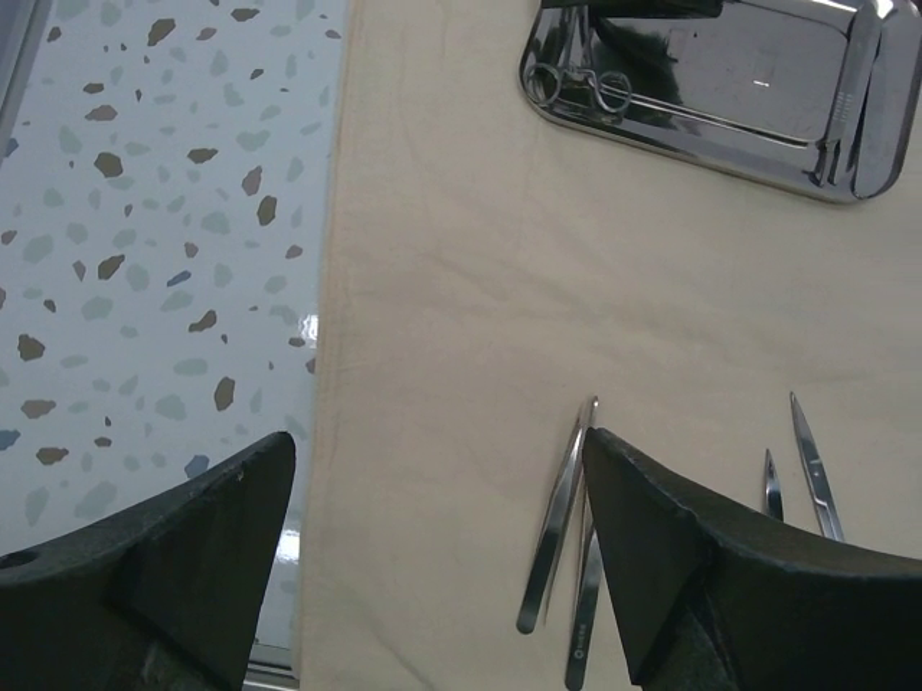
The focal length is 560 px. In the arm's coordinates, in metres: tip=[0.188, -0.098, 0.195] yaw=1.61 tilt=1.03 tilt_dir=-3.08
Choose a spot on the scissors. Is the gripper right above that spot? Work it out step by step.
Scissors: pixel (542, 78)
Spot straight below the gripper: (462, 452)
Gap right in the picture ≈ 0.051 m
Gap up in the picture ≈ 0.240 m
Picture right, in the arm's axes = (cos(yaw), sin(yaw)) = (cos(1.61), sin(1.61)) = (-0.039, 0.999)
Picture up, in the arm's axes = (-sin(yaw), cos(yaw)) = (-0.999, -0.039)
Move = gap right * picture right + gap up * picture up = 0.051 * (-0.039, 0.999) + 0.240 * (-0.999, -0.039) = (-0.242, 0.042) m
Target = tip + move = (0.188, -0.098) + (-0.242, 0.042) = (-0.054, -0.056) m
Distance to move = sqrt((-0.242)^2 + 0.042^2) = 0.246 m
Lined up (within 0.02 m)? 0.246 >= 0.02, so no
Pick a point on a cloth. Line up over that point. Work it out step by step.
Cloth: pixel (526, 265)
Spot straight below the gripper: (462, 452)
Gap right in the picture ≈ 0.038 m
Gap up in the picture ≈ 0.114 m
Picture right, in the arm's axes = (cos(yaw), sin(yaw)) = (cos(1.61), sin(1.61)) = (-0.039, 0.999)
Picture up, in the arm's axes = (-sin(yaw), cos(yaw)) = (-0.999, -0.039)
Move = gap right * picture right + gap up * picture up = 0.038 * (-0.039, 0.999) + 0.114 * (-0.999, -0.039) = (-0.115, 0.034) m
Target = tip + move = (0.188, -0.098) + (-0.115, 0.034) = (0.073, -0.064) m
Distance to move = sqrt((-0.115)^2 + 0.034^2) = 0.120 m
Lined up before moving (within 0.02 m)? 0.120 >= 0.02, so no
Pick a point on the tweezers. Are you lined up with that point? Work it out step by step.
Tweezers: pixel (558, 511)
Spot straight below the gripper: (462, 452)
Gap right in the picture ≈ 0.055 m
Gap up in the picture ≈ -0.033 m
Picture right, in the arm's axes = (cos(yaw), sin(yaw)) = (cos(1.61), sin(1.61)) = (-0.039, 0.999)
Picture up, in the arm's axes = (-sin(yaw), cos(yaw)) = (-0.999, -0.039)
Move = gap right * picture right + gap up * picture up = 0.055 * (-0.039, 0.999) + (-0.033) * (-0.999, -0.039) = (0.031, 0.056) m
Target = tip + move = (0.188, -0.098) + (0.031, 0.056) = (0.219, -0.042) m
Distance to move = sqrt(0.031^2 + 0.056^2) = 0.064 m
Lined up (within 0.02 m)? 0.064 >= 0.02, so no
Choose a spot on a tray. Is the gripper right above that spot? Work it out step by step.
Tray: pixel (793, 94)
Spot straight below the gripper: (462, 452)
Gap right in the picture ≈ 0.215 m
Gap up in the picture ≈ 0.231 m
Picture right, in the arm's axes = (cos(yaw), sin(yaw)) = (cos(1.61), sin(1.61)) = (-0.039, 0.999)
Picture up, in the arm's axes = (-sin(yaw), cos(yaw)) = (-0.999, -0.039)
Move = gap right * picture right + gap up * picture up = 0.215 * (-0.039, 0.999) + 0.231 * (-0.999, -0.039) = (-0.239, 0.206) m
Target = tip + move = (0.188, -0.098) + (-0.239, 0.206) = (-0.051, 0.108) m
Distance to move = sqrt((-0.239)^2 + 0.206^2) = 0.316 m
Lined up (within 0.02 m)? 0.316 >= 0.02, so no
